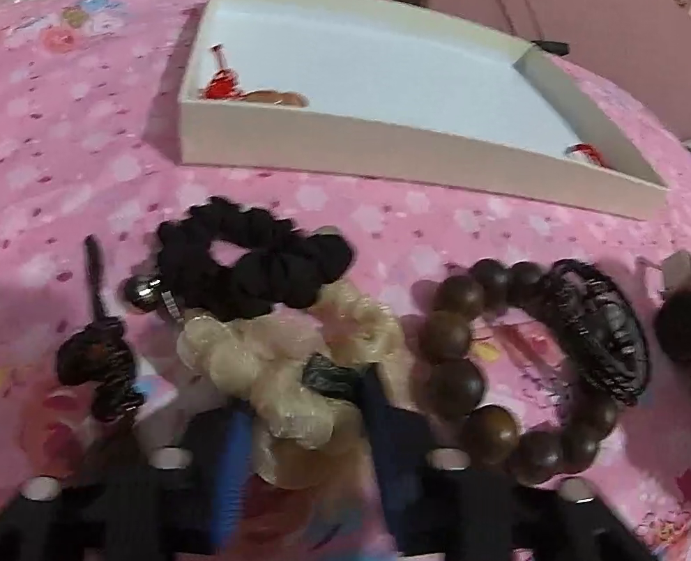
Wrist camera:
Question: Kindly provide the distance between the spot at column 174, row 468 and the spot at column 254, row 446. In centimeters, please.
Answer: 3.3 cm

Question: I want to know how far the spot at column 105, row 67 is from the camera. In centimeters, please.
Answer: 22.2 cm

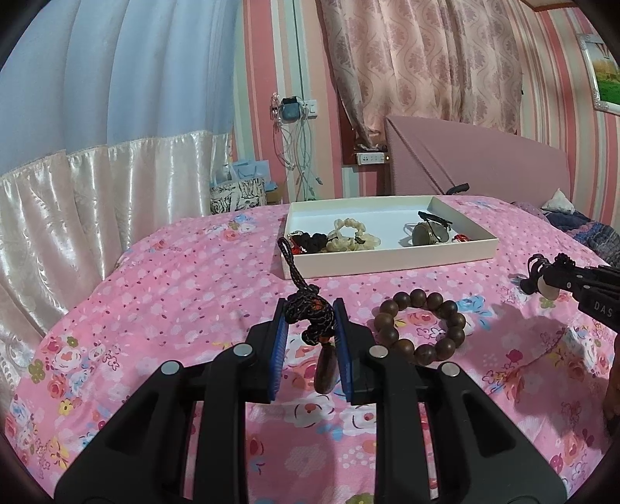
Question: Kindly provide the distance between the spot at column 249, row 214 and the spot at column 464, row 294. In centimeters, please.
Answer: 43.8 cm

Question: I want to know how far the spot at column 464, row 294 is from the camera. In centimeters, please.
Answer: 23.6 cm

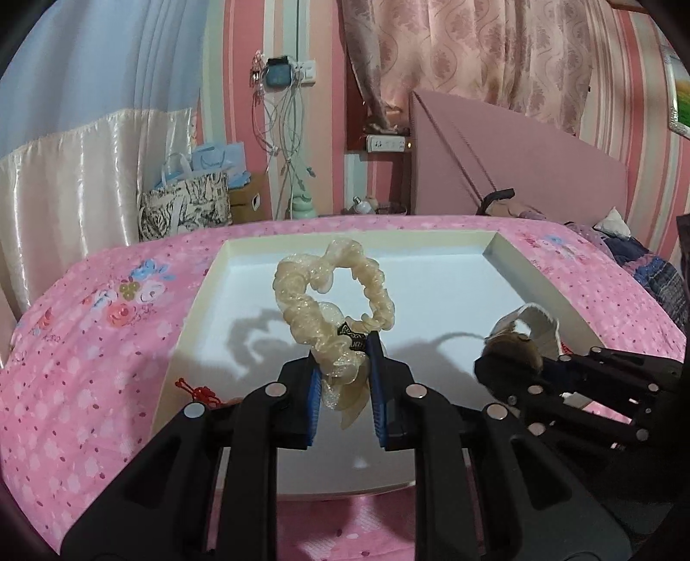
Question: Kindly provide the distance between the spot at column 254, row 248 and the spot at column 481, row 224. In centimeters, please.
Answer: 33.9 cm

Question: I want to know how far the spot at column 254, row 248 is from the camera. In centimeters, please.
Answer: 27.4 cm

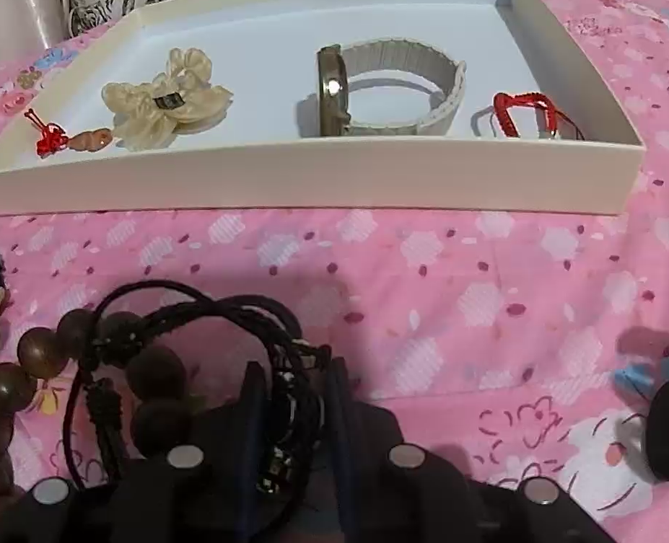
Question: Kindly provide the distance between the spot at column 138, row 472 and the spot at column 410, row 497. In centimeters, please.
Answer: 4.8 cm

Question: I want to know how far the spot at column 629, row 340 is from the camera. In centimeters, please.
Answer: 11.8 cm

